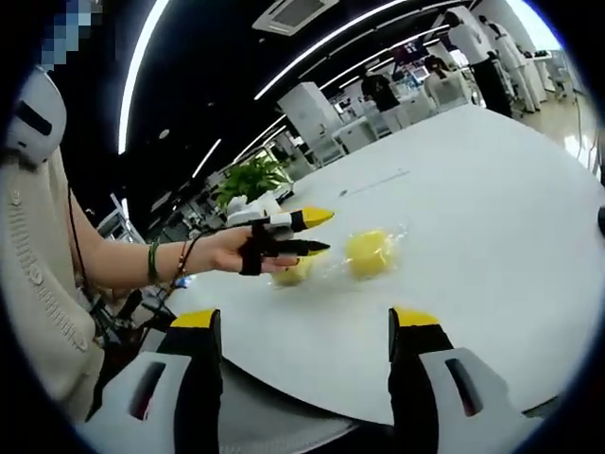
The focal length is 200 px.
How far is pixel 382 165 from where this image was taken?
684 millimetres

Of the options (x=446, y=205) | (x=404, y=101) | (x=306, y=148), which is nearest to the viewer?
(x=446, y=205)

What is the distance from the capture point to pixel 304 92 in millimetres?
4908

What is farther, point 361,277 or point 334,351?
point 361,277

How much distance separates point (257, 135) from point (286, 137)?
978 millimetres

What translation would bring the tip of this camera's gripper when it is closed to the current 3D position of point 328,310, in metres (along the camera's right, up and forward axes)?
(0.029, -0.086, 0.175)

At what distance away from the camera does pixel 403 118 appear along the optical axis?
2.30m

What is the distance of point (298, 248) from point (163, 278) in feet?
0.81

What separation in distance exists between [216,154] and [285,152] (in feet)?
6.90

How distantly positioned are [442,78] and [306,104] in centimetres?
443.0

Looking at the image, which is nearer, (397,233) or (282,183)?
(397,233)

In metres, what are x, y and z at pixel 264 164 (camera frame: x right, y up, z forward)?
(-0.197, 0.298, 0.950)

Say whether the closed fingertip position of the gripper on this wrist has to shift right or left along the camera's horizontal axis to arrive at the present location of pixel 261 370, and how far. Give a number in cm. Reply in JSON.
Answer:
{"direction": "left", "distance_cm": 8.2}

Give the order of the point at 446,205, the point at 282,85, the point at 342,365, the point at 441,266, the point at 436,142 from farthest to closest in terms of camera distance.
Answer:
the point at 282,85 → the point at 436,142 → the point at 446,205 → the point at 441,266 → the point at 342,365

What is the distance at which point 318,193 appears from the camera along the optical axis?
894mm

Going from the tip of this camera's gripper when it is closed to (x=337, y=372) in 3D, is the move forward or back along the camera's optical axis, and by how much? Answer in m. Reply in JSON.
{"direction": "forward", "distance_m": 0.071}

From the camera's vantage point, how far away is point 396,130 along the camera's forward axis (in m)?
2.47

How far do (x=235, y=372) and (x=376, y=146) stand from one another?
43.13 inches

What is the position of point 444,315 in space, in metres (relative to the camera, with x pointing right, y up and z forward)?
(0.164, -0.106, 0.171)

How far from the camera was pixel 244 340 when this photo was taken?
0.35 m

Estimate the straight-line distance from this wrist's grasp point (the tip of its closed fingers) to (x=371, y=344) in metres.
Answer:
0.14

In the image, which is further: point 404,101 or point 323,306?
point 404,101

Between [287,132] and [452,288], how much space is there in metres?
6.21

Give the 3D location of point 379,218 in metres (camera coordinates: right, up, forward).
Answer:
(0.171, 0.014, 0.429)

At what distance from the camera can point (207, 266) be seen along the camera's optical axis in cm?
29.2

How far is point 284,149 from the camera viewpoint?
18.515 feet

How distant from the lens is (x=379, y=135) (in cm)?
296.7
